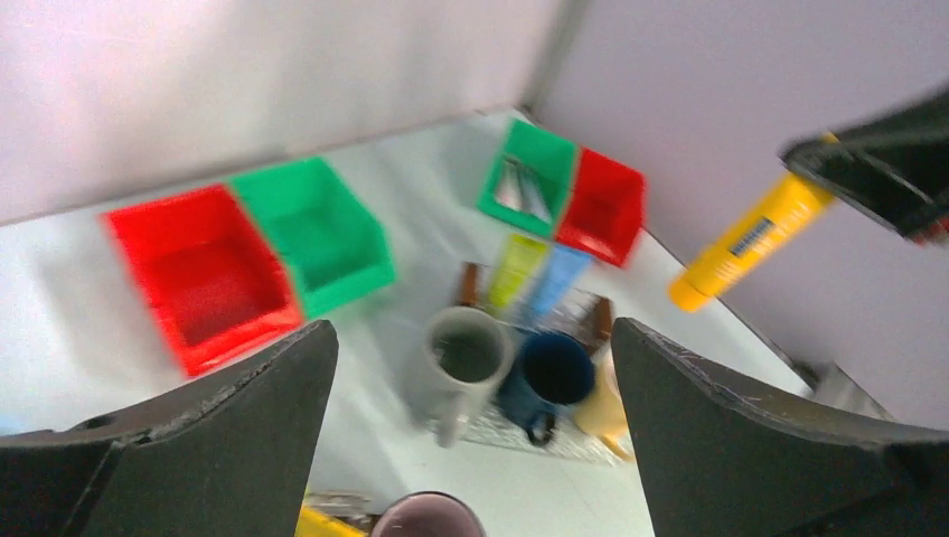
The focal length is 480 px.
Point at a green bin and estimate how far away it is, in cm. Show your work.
Pixel: (325, 234)
Endpoints: (282, 165), (358, 297)
Size in the image = sqrt((358 - 282)^2 + (297 - 165)^2) = 152 px
Physical size: about 18.7 cm
Distance from the camera = focal length * physical size / size in the image = 480 * 18.7 / 152 = 59.1 cm
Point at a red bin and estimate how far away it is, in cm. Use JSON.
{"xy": [206, 269], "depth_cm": 55.4}
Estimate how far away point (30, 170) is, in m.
0.50
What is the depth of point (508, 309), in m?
0.57
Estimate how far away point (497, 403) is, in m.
0.55
